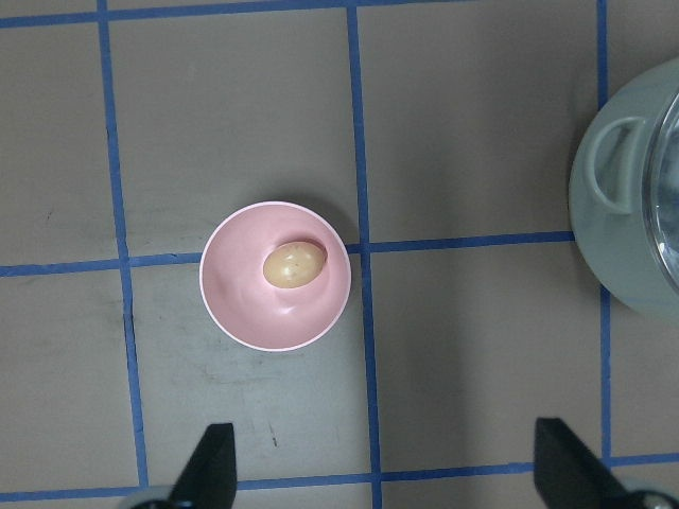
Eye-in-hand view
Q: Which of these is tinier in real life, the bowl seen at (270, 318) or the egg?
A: The egg.
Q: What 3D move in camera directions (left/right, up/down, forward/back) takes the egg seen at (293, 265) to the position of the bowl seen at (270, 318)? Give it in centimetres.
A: 2.5 cm left, 5.2 cm down, 2.1 cm forward.
